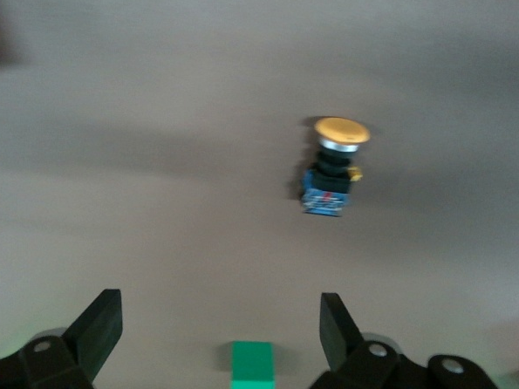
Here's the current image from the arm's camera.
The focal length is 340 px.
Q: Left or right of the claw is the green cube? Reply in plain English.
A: Hmm, right.
